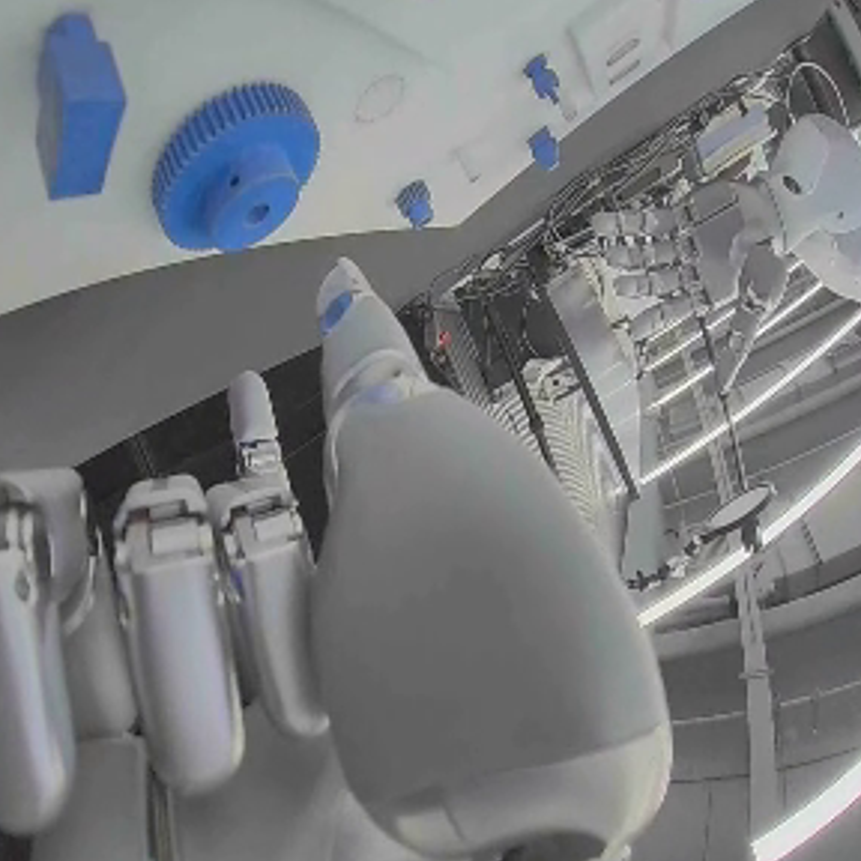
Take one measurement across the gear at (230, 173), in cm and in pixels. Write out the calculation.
Physical size ≈ 5.5 cm
Opposite edges: (168, 236), (301, 103)
Size in pixels = sqrt((301 - 168)^2 + (236 - 103)^2) = 188 px
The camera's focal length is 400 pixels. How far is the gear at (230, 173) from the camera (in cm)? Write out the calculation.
Depth = focal length * physical size / size in pixels = 400 * 5.5 / 188 = 11.7 cm
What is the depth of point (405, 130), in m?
0.17
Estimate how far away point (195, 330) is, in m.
0.26
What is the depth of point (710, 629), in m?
2.52
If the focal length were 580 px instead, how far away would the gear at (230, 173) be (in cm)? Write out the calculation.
Depth = focal length * physical size / size in pixels = 580 * 5.5 / 188 = 17.0 cm
